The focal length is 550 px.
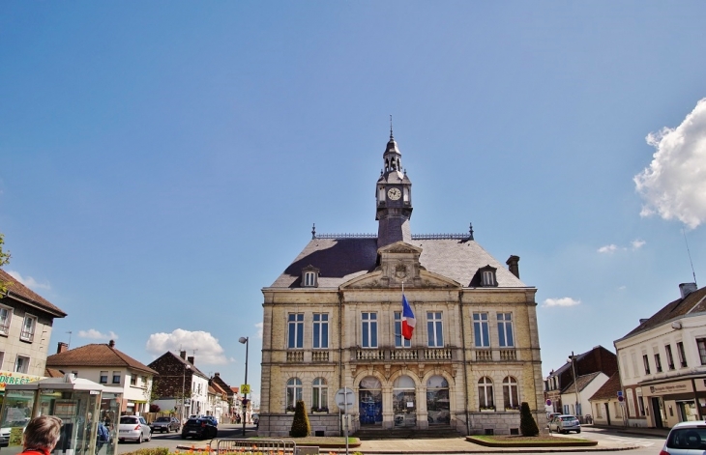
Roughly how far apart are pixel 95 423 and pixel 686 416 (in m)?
35.2

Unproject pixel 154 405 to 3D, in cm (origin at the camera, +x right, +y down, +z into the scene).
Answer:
(-2361, 2114, 6519)

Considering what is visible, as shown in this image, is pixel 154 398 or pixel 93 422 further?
pixel 154 398

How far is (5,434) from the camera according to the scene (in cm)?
1608

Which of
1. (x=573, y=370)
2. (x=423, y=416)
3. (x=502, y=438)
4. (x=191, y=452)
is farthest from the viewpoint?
(x=573, y=370)

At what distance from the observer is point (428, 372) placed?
112ft

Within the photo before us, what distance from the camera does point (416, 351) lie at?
34.3m

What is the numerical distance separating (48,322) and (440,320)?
23.8 meters

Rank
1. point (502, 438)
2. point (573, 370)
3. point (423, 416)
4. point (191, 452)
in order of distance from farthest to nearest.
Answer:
point (573, 370) → point (423, 416) → point (502, 438) → point (191, 452)

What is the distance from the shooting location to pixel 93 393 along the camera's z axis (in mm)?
15680

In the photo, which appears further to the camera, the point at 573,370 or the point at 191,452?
the point at 573,370

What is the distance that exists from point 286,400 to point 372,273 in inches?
377

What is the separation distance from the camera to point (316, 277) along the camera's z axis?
36281mm

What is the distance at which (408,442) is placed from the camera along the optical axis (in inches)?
1120

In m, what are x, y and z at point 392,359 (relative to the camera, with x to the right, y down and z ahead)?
(2.42, 8.18, 33.88)

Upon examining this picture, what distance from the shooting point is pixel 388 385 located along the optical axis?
111ft

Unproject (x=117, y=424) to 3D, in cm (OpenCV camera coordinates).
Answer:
(-732, 614, 1706)

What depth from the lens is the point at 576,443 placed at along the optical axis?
25.2 m

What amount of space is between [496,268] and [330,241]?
1228cm

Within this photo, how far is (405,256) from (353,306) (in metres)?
4.75

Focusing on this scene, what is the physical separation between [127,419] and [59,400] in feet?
58.8

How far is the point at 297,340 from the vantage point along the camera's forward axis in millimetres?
35031
